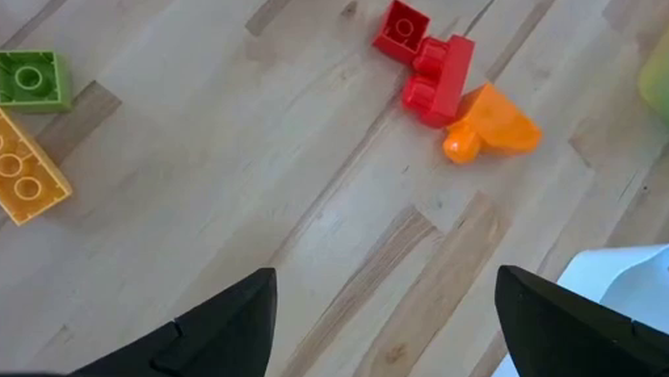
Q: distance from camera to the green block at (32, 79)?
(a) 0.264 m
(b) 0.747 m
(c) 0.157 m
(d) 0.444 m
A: (a) 0.264 m
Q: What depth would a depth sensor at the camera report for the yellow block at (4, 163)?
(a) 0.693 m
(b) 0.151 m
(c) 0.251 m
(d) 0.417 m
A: (c) 0.251 m
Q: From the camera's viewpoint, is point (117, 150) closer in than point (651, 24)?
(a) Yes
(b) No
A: (a) Yes
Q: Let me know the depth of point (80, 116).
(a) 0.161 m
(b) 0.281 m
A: (b) 0.281 m
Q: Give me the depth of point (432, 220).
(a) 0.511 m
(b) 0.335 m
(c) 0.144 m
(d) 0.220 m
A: (b) 0.335 m
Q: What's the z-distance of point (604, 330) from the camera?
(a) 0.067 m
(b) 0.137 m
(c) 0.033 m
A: (a) 0.067 m
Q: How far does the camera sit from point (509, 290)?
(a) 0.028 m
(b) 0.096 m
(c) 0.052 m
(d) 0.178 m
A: (b) 0.096 m
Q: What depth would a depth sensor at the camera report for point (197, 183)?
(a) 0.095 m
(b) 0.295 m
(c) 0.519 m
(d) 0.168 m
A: (b) 0.295 m
